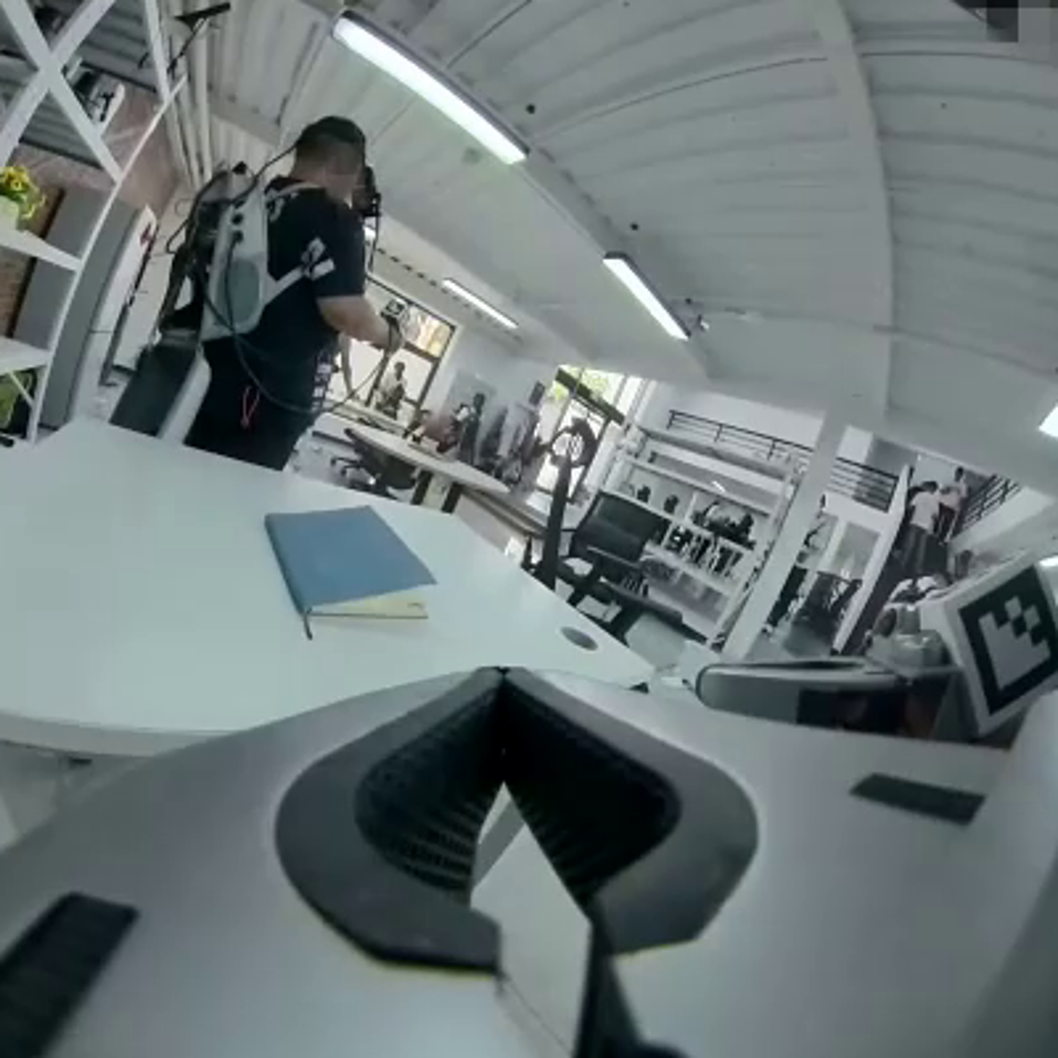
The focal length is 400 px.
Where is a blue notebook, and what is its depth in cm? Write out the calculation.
Position in the image: (345, 562)
Endpoints: (285, 574), (416, 556)
Size in the image = √((416 − 285)² + (574 − 556)²) = 132 px
Actual size ≈ 14.9 cm
Depth = focal length × actual size ÷ size in the image = 400 × 14.9 ÷ 132 = 45.2 cm
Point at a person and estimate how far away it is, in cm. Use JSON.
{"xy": [289, 300], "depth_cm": 88.0}
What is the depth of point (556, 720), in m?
0.083
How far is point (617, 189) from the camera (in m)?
2.292
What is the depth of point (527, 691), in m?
0.093
